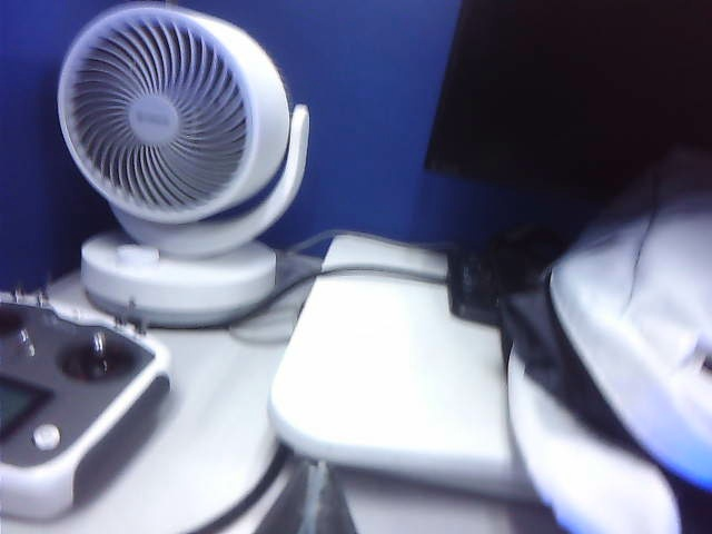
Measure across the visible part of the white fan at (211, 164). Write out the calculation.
Real span ~ 22.2 cm
Endpoints: (77, 164), (304, 164)
Span in pixels = 304 - 77 = 227 px
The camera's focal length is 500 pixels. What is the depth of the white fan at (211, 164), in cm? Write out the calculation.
Distance from the camera = focal length * real span / span in pixels = 500 * 22.2 / 227 = 48.9 cm
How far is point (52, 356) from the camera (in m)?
0.33
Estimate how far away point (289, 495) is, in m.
0.08
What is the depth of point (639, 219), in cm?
43.5
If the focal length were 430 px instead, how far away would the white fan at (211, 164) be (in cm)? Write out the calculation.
Distance from the camera = focal length * real span / span in pixels = 430 * 22.2 / 227 = 42.1 cm
